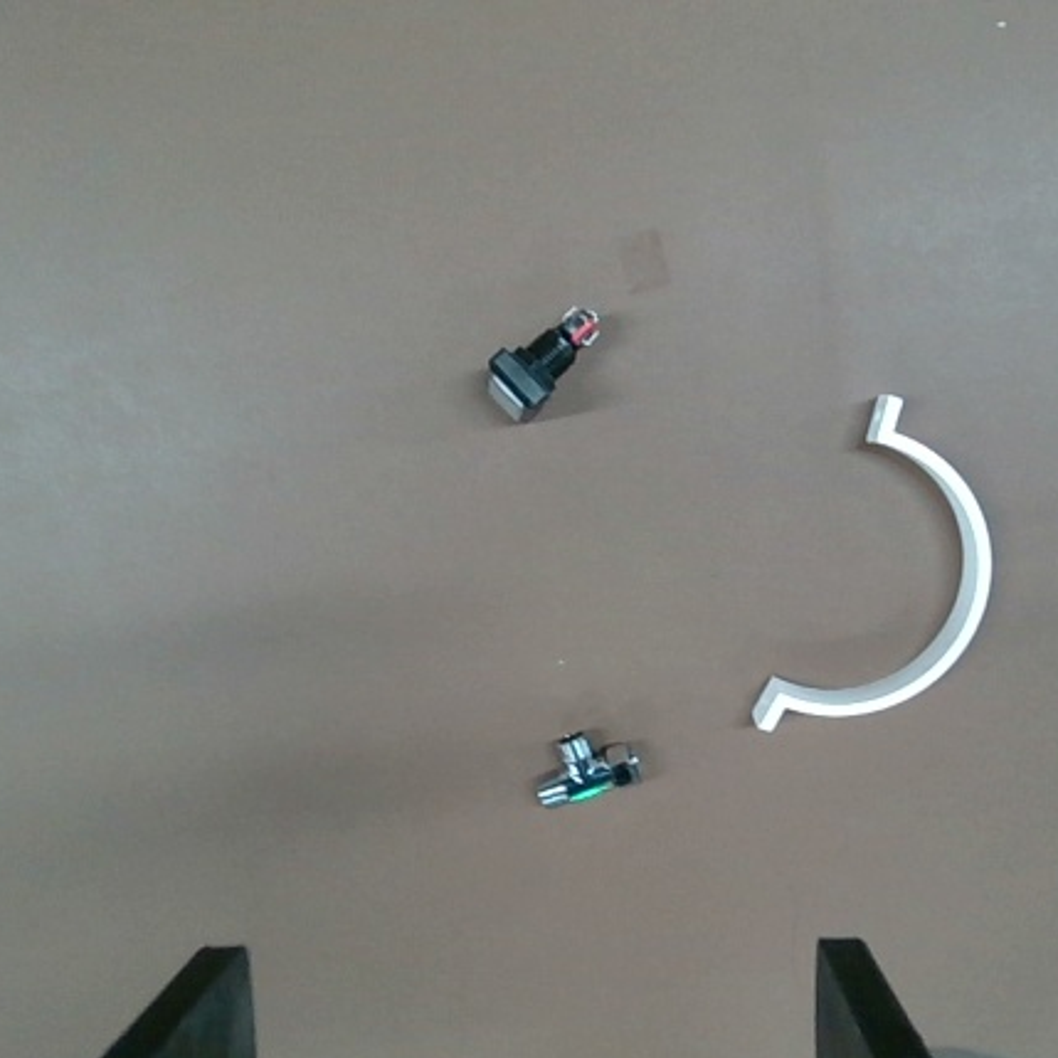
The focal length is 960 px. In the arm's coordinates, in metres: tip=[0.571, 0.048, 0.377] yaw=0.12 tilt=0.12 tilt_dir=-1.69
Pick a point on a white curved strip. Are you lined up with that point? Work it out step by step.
White curved strip: pixel (780, 696)
Where the gripper would land: (600, 576)
Error right in the picture: about 0.099 m
Error up in the picture: about -0.065 m
Picture right, in the arm's axes = (cos(yaw), sin(yaw)) = (cos(0.12), sin(0.12)) = (0.993, 0.120)
Picture up, in the arm's axes = (-sin(yaw), cos(yaw)) = (-0.120, 0.993)
Move = error right * picture right + error up * picture up = 0.099 * (0.993, 0.120) + (-0.065) * (-0.120, 0.993) = (0.106, -0.053) m
Goal = tip + move = (0.571, 0.048) + (0.106, -0.053) = (0.677, -0.005) m
Length of the move = sqrt(0.106^2 + (-0.053)^2) = 0.119 m
Lined up (within 0.02 m)? 0.119 >= 0.02, so no
